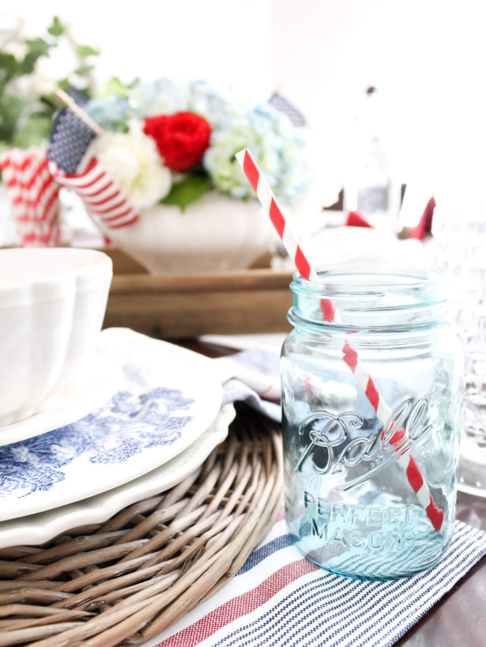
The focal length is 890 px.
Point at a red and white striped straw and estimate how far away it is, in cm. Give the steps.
Position in the image: (331, 316)
Opposite edges: (240, 151), (440, 529)
Apparent size = √((440 - 240)² + (529 - 151)²) = 428 px
Real size ≈ 19.0 cm
Distance from the camera = focal length × real size / apparent size = 890 × 19.0 / 428 = 39.5 cm
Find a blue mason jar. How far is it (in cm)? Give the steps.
Position in the image: (372, 419)
Opposite edges: (369, 264), (372, 577)
Apparent size = √((372 - 369)² + (577 - 264)²) = 313 px
Real size ≈ 13.9 cm
Distance from the camera = focal length × real size / apparent size = 890 × 13.9 / 313 = 39.5 cm
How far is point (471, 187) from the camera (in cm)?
43.4
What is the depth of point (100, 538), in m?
0.384
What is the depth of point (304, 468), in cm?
40.1
